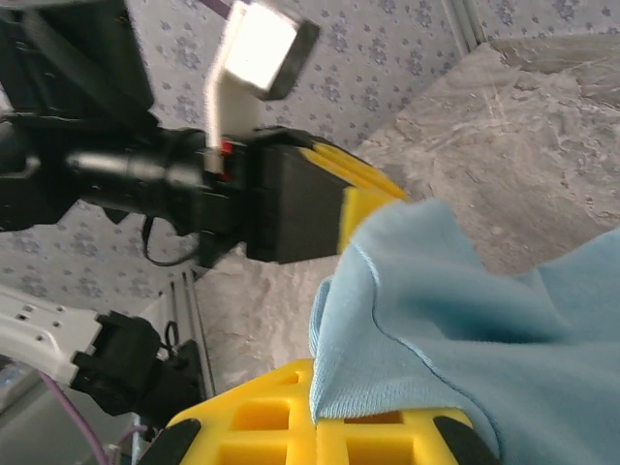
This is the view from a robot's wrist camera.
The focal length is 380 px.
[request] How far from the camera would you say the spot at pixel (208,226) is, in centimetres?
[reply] 18.3cm
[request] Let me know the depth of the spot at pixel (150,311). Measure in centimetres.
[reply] 70.2cm
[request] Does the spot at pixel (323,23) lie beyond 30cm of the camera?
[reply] yes
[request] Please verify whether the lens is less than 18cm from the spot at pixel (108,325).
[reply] no
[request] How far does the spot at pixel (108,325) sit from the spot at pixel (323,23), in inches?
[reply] 22.8in
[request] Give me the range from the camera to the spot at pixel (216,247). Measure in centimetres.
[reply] 18.9cm
